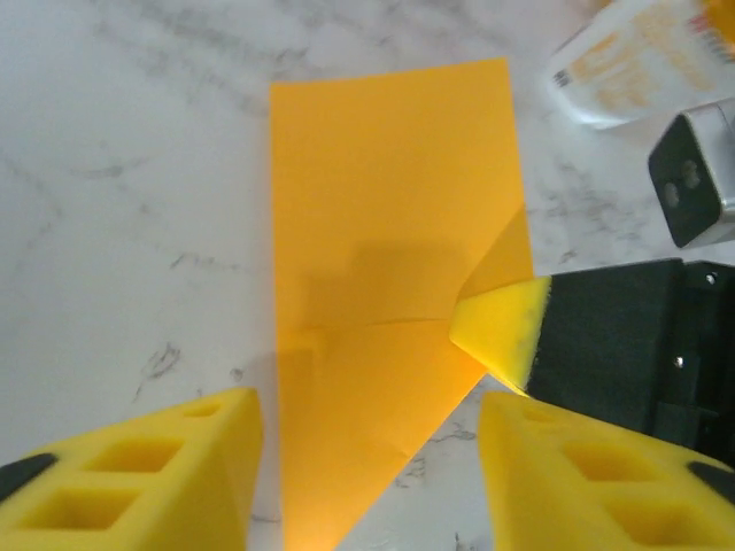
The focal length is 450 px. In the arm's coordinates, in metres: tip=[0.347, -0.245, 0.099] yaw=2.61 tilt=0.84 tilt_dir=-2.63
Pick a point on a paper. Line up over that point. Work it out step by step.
Paper: pixel (396, 167)
Spot straight below the gripper: (257, 386)
Gap right in the picture ≈ 0.043 m
Gap up in the picture ≈ 0.088 m
Picture right, in the arm's axes = (cos(yaw), sin(yaw)) = (cos(2.61), sin(2.61)) = (-0.862, 0.507)
Picture up, in the arm's axes = (-sin(yaw), cos(yaw)) = (-0.507, -0.862)
Move = gap right × picture right + gap up × picture up = 0.043 × (-0.862, 0.507) + 0.088 × (-0.507, -0.862) = (-0.082, -0.054) m
Goal = tip + move = (0.347, -0.245) + (-0.082, -0.054) = (0.265, -0.299) m
Distance to move = √((-0.082)² + (-0.054)²) = 0.098 m
Lined up to begin with (within 0.02 m)? 0.098 ≥ 0.02, so no
